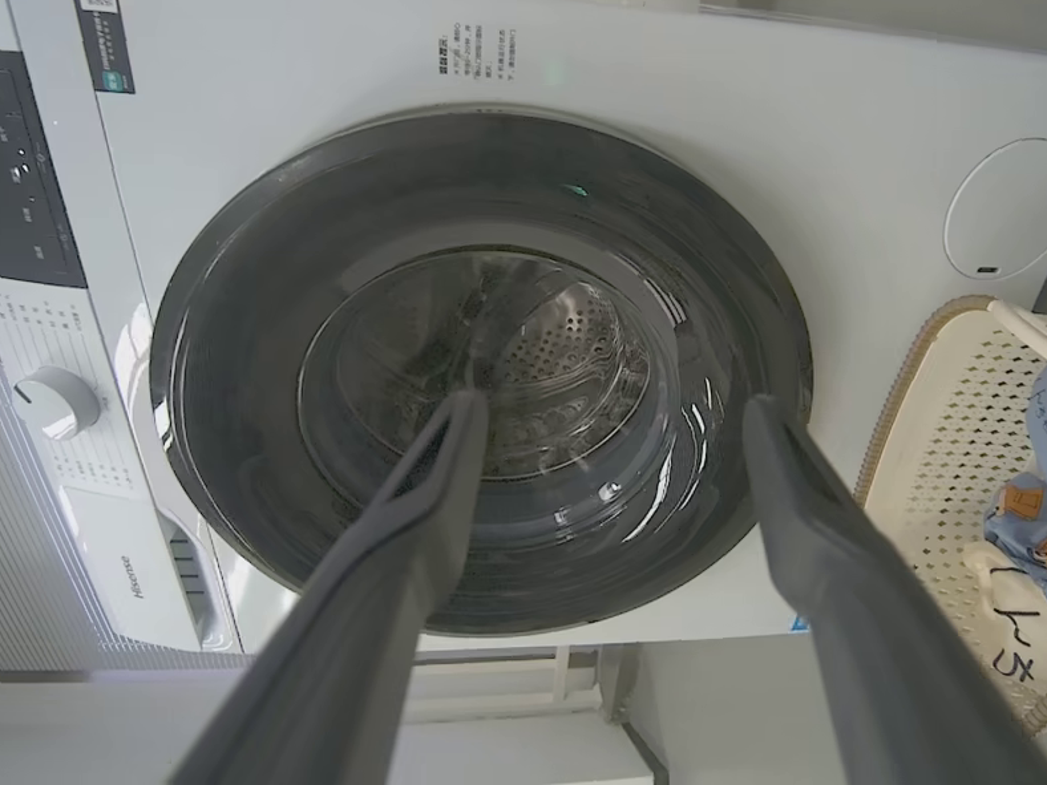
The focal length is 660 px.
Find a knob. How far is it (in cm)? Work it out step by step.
Position in the image: (53, 403)
Edge pixels: (37, 371), (75, 434)
Apparent size = √((75 − 37)² + (434 − 371)²) = 74 px
Actual size ≈ 5.2 cm
Distance from the camera = focal length × actual size ÷ apparent size = 660 × 5.2 ÷ 74 = 46.4 cm
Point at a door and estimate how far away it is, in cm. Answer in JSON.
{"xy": [250, 266], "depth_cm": 38.7}
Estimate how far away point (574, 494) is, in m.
0.599
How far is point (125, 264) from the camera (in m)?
0.419
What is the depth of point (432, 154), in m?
0.362
